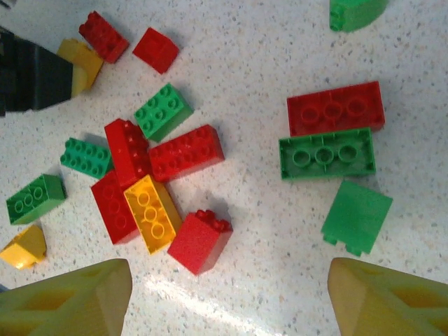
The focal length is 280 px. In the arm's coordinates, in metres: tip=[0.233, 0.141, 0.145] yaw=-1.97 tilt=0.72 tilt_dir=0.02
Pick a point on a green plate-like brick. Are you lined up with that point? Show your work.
Green plate-like brick: pixel (325, 154)
Going straight down, the gripper lands at: (286, 243)
Error right in the image ≈ 0.034 m
Error up in the image ≈ 0.065 m
Image right, in the arm's axes = (cos(yaw), sin(yaw)) = (cos(-1.97), sin(-1.97)) = (-0.389, -0.921)
Image up, in the arm's axes = (-sin(yaw), cos(yaw)) = (0.921, -0.389)
Move = error right * image right + error up * image up = 0.034 * (-0.389, -0.921) + 0.065 * (0.921, -0.389) = (0.047, -0.057) m
Target = tip + move = (0.233, 0.141) + (0.047, -0.057) = (0.280, 0.084) m
Length of the move = sqrt(0.047^2 + (-0.057)^2) = 0.074 m
Lined up (within 0.02 m)? 0.074 >= 0.02, so no
